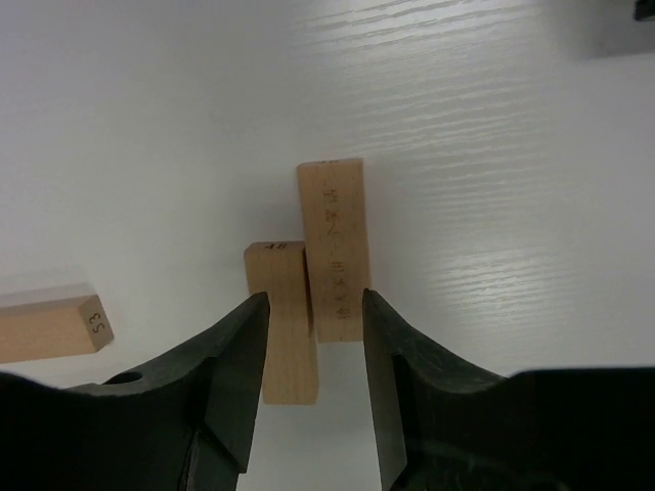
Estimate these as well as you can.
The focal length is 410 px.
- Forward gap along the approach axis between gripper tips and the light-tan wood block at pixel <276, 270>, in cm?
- About 2 cm along the axis.
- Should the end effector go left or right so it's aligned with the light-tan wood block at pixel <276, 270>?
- I'd say left.
